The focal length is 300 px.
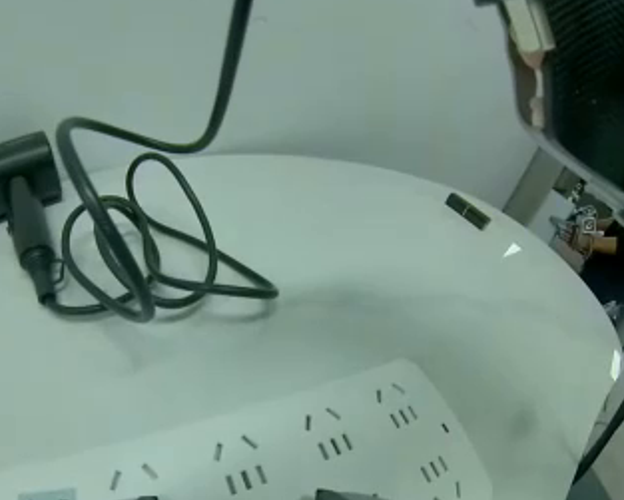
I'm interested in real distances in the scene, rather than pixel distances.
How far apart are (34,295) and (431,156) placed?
845mm

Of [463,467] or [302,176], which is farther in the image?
[302,176]

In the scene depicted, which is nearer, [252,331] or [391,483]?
[391,483]

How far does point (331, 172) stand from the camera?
1.527ft

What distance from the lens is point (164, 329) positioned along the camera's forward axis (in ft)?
0.549

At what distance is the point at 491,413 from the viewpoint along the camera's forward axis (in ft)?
0.606

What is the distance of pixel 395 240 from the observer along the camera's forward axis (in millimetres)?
342

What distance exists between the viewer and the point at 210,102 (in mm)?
390

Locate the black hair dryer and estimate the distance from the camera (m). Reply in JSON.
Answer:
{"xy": [0, 186], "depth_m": 0.201}

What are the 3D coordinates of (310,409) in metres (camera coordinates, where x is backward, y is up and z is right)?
(-0.134, -0.077, 0.002)

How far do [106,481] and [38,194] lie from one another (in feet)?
0.979

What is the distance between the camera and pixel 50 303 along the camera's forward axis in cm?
15.0

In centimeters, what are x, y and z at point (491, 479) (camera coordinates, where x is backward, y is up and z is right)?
(-14.2, -12.6, 11.9)

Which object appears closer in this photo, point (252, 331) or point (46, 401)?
point (46, 401)

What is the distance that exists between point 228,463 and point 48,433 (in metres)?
0.097

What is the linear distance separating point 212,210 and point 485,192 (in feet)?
3.601

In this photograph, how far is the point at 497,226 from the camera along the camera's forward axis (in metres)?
0.503

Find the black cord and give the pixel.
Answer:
(128, 250)

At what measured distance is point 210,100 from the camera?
0.389 meters
